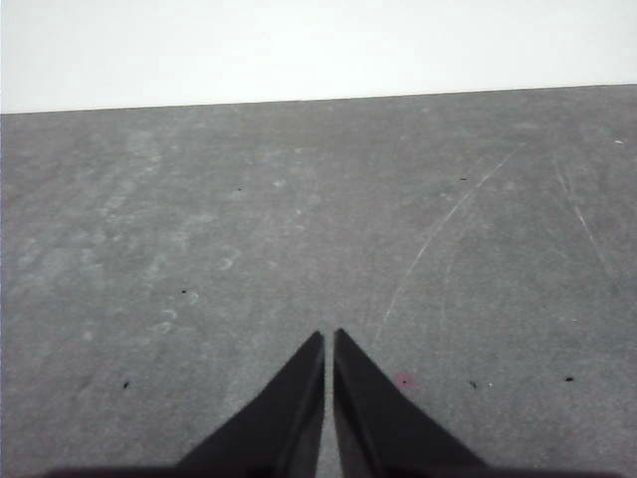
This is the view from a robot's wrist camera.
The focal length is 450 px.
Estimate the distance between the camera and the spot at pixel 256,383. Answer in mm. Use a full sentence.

The picture puts the spot at pixel 256,383 at a depth of 254 mm.

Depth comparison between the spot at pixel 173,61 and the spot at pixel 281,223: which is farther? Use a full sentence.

Out of the spot at pixel 173,61 and the spot at pixel 281,223, the one further from the camera is the spot at pixel 173,61.

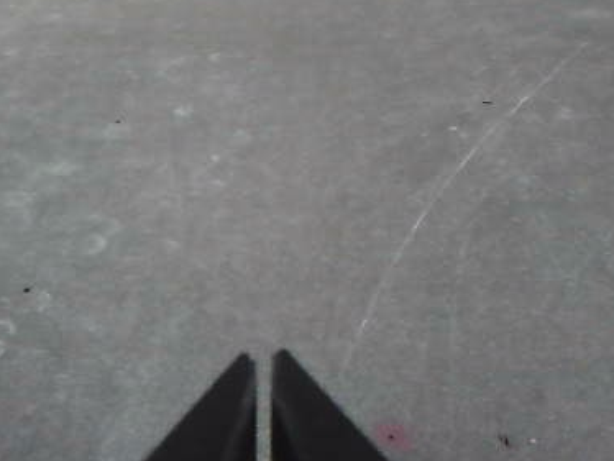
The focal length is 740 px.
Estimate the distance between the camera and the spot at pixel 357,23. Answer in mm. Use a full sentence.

The picture puts the spot at pixel 357,23 at a depth of 564 mm.

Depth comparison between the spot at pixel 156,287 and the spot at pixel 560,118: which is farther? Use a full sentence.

Out of the spot at pixel 156,287 and the spot at pixel 560,118, the one further from the camera is the spot at pixel 560,118.

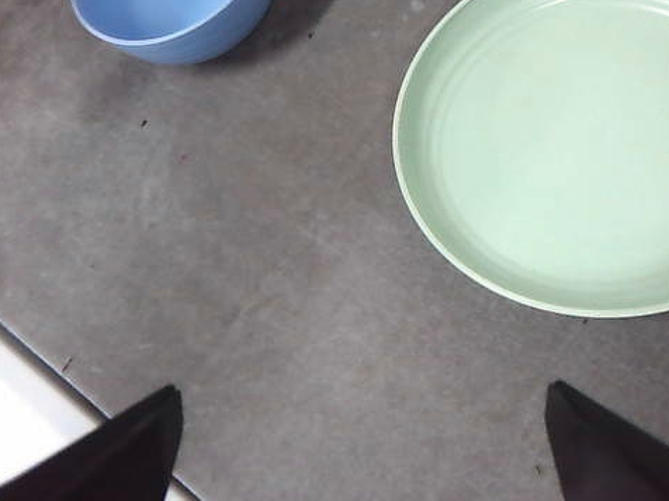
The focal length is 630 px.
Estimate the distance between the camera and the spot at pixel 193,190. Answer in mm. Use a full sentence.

The picture puts the spot at pixel 193,190 at a depth of 390 mm.

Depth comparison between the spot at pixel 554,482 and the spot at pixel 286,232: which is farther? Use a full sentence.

Out of the spot at pixel 554,482 and the spot at pixel 286,232, the one further from the camera is the spot at pixel 286,232.

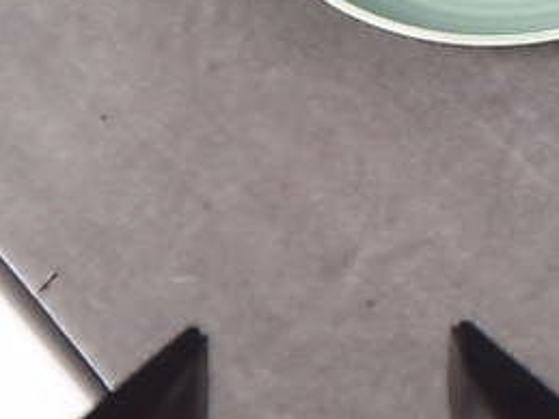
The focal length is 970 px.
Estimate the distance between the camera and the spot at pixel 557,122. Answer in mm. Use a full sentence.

The picture puts the spot at pixel 557,122 at a depth of 294 mm.

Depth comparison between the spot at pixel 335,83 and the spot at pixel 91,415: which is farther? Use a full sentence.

Out of the spot at pixel 335,83 and the spot at pixel 91,415, the one further from the camera is the spot at pixel 335,83.

